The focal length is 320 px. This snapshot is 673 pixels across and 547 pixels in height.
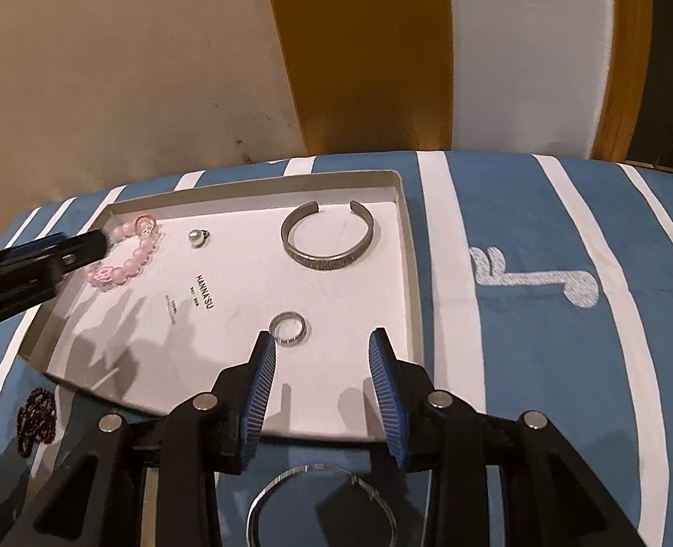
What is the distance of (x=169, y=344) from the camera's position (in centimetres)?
19.4

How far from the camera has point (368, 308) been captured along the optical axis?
0.20 metres

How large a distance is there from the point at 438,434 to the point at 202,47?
379mm

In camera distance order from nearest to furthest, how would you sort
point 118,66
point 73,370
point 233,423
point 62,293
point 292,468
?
1. point 233,423
2. point 292,468
3. point 73,370
4. point 62,293
5. point 118,66

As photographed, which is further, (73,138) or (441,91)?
(73,138)

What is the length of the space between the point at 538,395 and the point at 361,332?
0.362ft

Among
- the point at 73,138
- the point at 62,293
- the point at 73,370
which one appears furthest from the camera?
the point at 73,138

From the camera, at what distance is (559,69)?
9.09 inches

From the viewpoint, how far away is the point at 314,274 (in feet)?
0.72

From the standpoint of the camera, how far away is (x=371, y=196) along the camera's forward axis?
254 mm

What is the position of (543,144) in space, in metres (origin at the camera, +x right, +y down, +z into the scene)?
(0.247, -0.148, 0.306)

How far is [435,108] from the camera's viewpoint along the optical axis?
28.8 centimetres

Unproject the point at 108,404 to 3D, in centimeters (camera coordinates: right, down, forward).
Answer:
(-15.0, 8.9, 16.4)

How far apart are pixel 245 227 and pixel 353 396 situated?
0.16m

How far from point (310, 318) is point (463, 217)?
0.14 m

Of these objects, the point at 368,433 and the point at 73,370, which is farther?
the point at 73,370

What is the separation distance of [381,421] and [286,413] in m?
0.05

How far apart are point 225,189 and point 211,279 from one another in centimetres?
8.5

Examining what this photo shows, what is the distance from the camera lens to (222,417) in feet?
0.24

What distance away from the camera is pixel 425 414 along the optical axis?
0.245ft

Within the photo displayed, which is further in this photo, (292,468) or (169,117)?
(169,117)

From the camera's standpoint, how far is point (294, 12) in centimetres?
22.4

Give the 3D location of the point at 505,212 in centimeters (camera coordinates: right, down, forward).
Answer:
(13.8, -4.7, 23.5)
